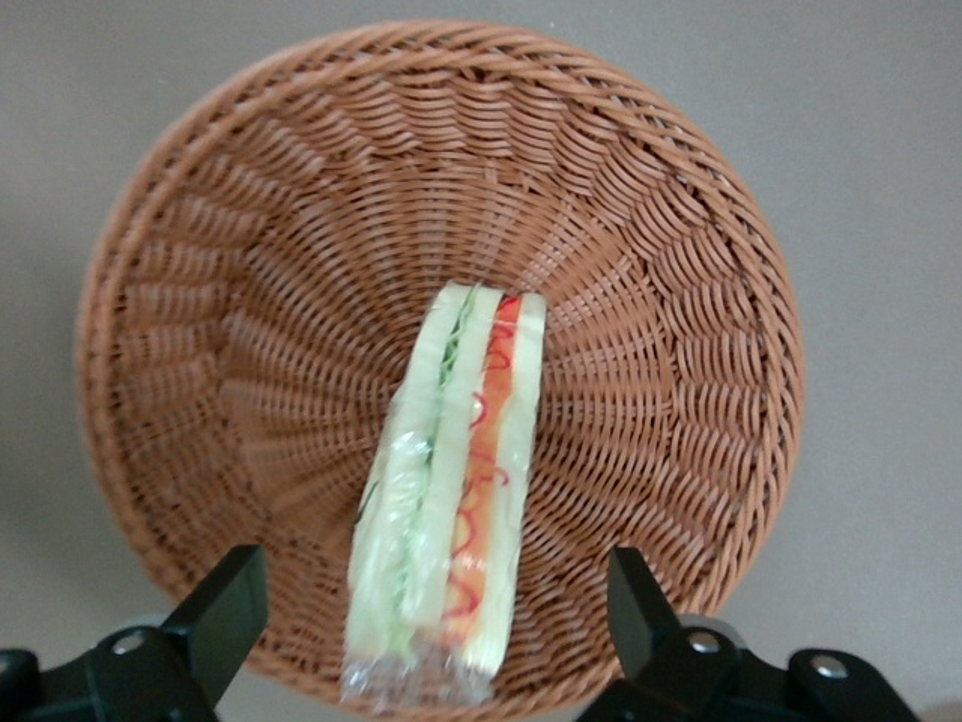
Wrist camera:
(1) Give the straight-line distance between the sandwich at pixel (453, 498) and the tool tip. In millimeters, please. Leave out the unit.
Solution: 32
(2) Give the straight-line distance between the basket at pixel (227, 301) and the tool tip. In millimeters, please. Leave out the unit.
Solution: 178
